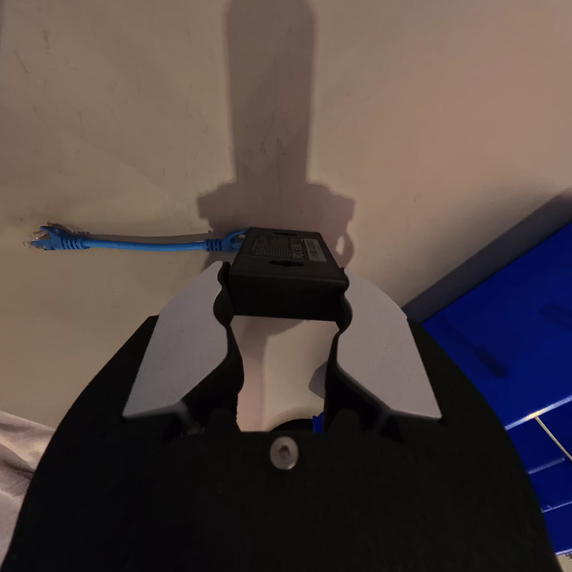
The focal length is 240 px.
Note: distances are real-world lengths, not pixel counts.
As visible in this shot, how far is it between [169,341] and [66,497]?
3.9 cm

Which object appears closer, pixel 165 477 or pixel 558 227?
pixel 165 477

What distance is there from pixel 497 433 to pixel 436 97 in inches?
7.01

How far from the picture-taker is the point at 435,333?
0.200m

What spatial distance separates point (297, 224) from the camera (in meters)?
0.178

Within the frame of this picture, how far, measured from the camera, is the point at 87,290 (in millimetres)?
198

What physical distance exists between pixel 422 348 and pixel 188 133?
17.3 cm

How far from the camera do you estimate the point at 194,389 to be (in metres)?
0.064

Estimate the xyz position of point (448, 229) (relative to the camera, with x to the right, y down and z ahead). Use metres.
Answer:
(0.124, -0.043, 0.183)

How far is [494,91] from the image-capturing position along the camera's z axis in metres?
0.144

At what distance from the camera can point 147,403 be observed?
0.061 m

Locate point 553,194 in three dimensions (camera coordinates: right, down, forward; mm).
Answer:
(192, -65, 172)

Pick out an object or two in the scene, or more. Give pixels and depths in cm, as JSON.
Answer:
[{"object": "black switch", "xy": [286, 272], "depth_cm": 10.8}, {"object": "table", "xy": [123, 124], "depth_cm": 14.8}]

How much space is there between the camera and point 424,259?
0.632 feet

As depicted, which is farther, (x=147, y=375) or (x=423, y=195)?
(x=423, y=195)

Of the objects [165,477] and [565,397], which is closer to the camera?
[165,477]

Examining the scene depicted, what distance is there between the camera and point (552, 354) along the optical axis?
0.435ft

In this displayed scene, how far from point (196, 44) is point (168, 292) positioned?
0.163 metres
